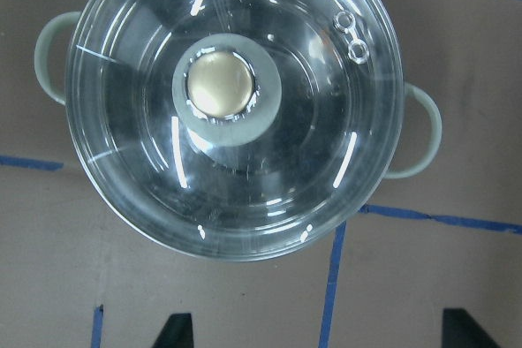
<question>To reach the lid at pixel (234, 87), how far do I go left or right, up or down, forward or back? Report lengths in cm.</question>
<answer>Estimate: 4.1 centimeters left, 9.7 centimeters up and 8.6 centimeters forward.</answer>
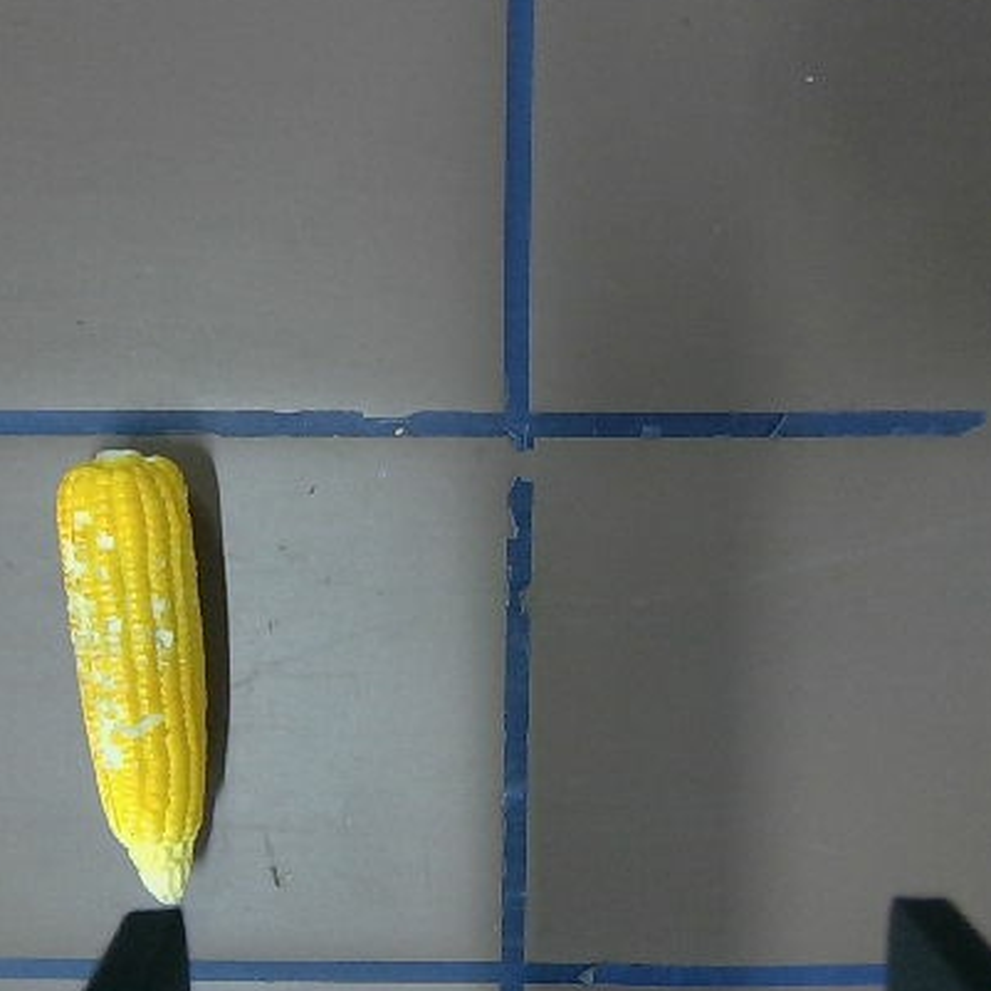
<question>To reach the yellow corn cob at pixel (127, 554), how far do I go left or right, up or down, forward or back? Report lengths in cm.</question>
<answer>Estimate: 13.4 centimeters left, 1.3 centimeters up and 28.2 centimeters forward.</answer>
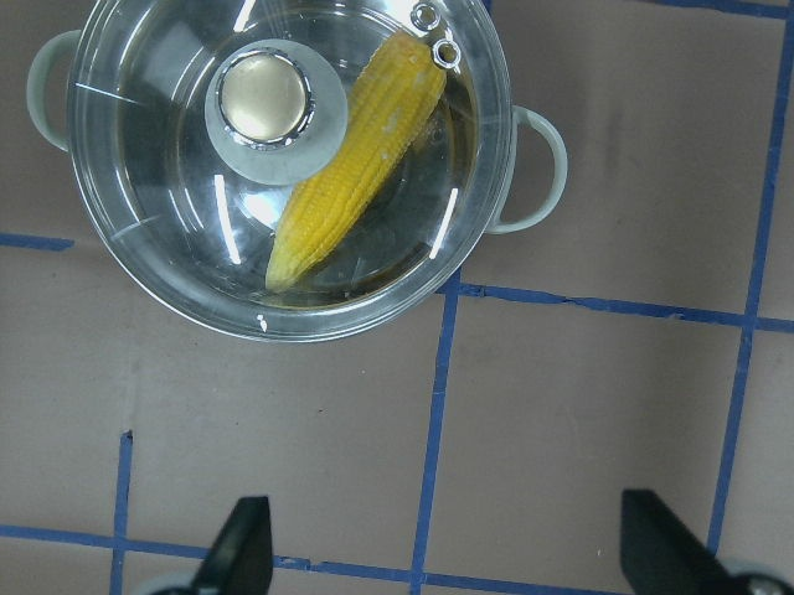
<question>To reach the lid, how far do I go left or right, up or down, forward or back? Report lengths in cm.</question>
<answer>Estimate: 6.4 centimeters left, 10.9 centimeters up and 13.0 centimeters forward.</answer>
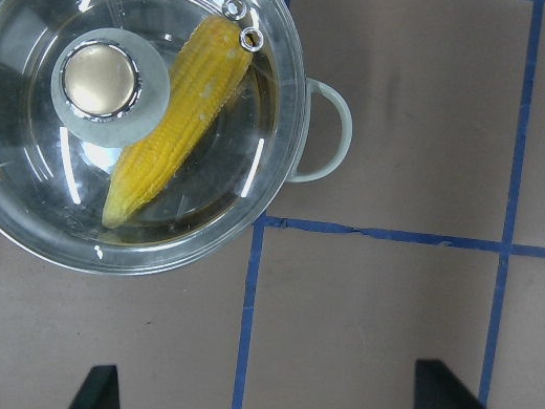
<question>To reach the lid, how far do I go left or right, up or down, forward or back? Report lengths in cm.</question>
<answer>Estimate: 9.3 centimeters left, 8.2 centimeters up and 13.3 centimeters forward.</answer>
